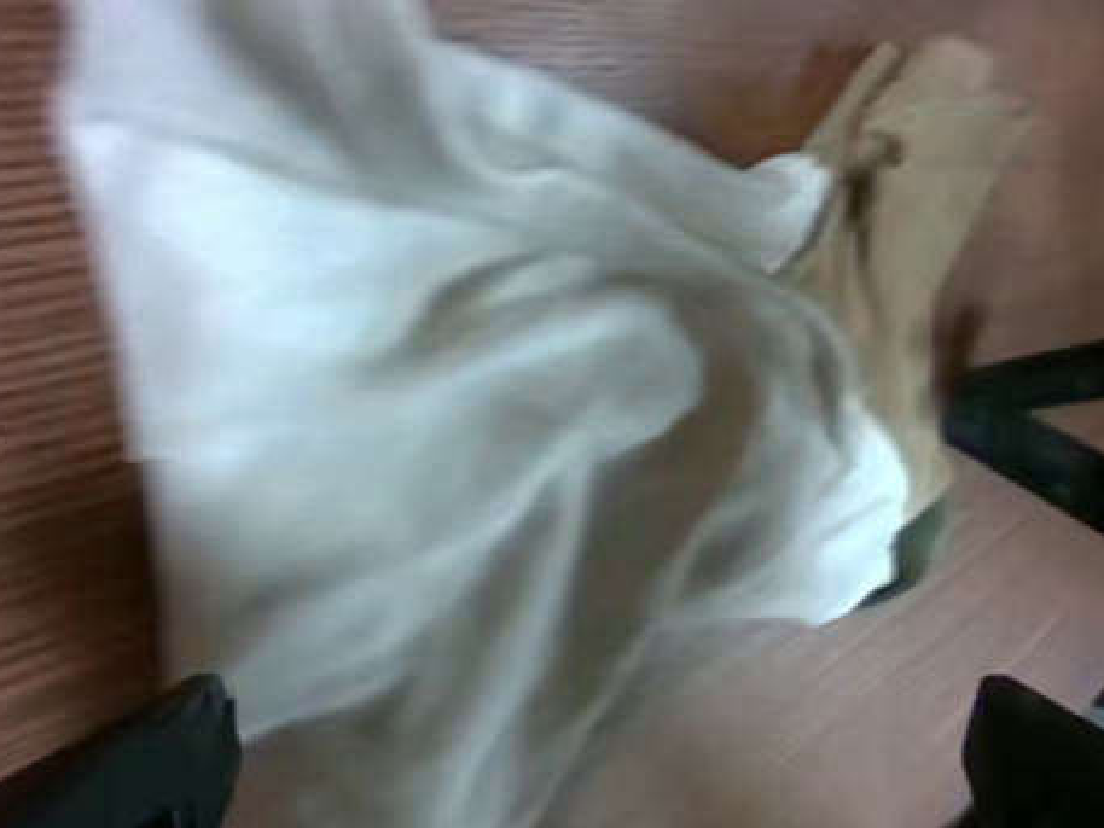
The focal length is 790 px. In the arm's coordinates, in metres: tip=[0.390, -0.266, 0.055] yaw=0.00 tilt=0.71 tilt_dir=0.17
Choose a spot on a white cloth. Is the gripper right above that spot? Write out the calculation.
White cloth: pixel (513, 450)
Where the gripper would land: (380, 534)
Offset right in the image ≈ 0.028 m
Offset up in the image ≈ 0.010 m
Image right, in the arm's axes = (cos(yaw), sin(yaw)) = (cos(0.00), sin(0.00)) = (1.000, 0.000)
Image up, in the arm's axes = (-sin(yaw), cos(yaw)) = (0.000, 1.000)
Move = offset right · image right + offset up · image up = 0.028 · (1.000, 0.000) + 0.010 · (0.000, 1.000) = (0.028, 0.010) m
Target = tip + move = (0.390, -0.266) + (0.028, 0.010) = (0.418, -0.256) m
Distance to move = √(0.028² + 0.010²) = 0.030 m
Lined up (within 0.02 m)? 0.030 ≥ 0.02, so no
